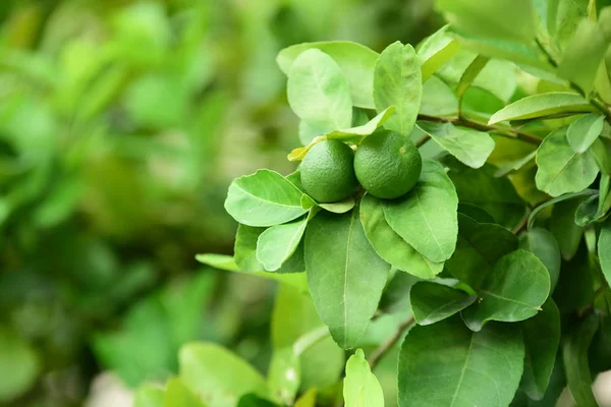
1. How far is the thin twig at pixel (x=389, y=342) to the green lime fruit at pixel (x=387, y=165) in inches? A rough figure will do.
7
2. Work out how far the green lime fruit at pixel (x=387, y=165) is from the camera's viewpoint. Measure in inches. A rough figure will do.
23
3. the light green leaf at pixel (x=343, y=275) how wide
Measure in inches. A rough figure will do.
2
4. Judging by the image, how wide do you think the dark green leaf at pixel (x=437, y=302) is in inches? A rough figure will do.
1
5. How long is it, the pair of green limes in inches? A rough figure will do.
3
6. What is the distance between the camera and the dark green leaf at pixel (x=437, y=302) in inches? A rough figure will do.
24
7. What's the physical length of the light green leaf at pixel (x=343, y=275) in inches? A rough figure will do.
3
